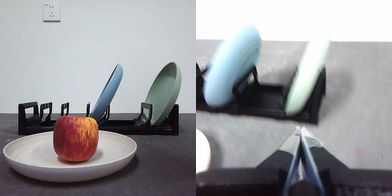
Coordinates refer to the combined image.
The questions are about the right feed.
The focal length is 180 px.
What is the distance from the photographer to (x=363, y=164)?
0.294 meters

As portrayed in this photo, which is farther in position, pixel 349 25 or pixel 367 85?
pixel 349 25

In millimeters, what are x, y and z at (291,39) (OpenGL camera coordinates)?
(-11, 253, -790)

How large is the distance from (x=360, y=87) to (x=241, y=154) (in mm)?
318

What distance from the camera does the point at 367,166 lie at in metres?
0.291

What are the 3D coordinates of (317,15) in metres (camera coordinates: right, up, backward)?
(0.091, 0.317, -0.700)

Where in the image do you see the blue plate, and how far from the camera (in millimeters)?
[232,65], 339 millimeters

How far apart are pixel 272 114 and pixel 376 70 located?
32.6 centimetres

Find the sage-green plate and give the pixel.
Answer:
(305, 75)

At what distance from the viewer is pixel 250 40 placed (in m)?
0.359

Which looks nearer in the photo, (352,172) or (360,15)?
(352,172)

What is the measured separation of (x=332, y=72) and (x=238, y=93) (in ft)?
0.908

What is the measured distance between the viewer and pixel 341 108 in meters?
0.408

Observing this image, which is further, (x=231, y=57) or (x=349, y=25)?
(x=349, y=25)

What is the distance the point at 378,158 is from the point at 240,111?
0.293 metres

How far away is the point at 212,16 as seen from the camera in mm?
839

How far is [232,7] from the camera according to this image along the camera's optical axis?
30.92 inches

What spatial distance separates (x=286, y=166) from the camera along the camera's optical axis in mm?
80

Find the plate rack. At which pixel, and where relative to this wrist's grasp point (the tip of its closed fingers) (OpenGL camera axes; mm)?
(269, 102), offset (-65, 15, -316)

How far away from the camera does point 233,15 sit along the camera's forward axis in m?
0.806
